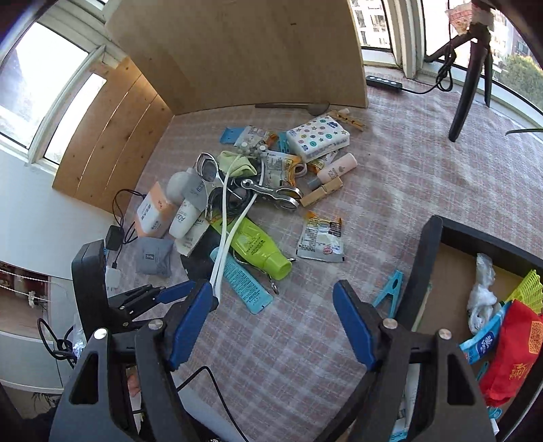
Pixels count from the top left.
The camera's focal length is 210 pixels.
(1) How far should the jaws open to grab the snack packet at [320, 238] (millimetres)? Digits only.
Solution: 53
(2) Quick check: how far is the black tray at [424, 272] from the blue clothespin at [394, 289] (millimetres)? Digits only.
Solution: 47
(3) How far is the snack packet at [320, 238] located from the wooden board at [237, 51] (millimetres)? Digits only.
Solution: 336
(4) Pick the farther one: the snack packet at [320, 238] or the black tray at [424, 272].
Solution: snack packet
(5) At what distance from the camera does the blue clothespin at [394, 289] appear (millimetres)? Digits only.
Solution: 189
